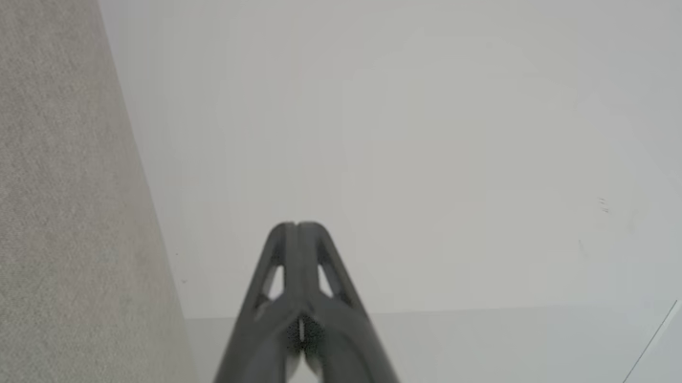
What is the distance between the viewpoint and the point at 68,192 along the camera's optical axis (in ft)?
0.909

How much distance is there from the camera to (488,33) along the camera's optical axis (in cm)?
51.5

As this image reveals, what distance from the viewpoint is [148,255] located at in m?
0.440

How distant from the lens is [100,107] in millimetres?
338

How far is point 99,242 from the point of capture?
32.0cm

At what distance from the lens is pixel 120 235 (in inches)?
14.19

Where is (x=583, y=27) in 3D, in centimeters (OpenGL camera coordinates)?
(25.8, 17.7, -51.7)

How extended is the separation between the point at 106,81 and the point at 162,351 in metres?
0.267

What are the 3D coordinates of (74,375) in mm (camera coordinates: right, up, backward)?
(-160, -111, -274)

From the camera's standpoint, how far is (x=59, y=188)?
0.877 feet

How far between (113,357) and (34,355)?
0.100 metres

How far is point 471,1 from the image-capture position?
49.4cm

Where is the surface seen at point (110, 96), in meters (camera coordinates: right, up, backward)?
(-0.183, 0.075, -0.356)

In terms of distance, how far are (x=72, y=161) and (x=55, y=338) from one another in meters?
0.106

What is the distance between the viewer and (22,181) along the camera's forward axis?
22.9 centimetres
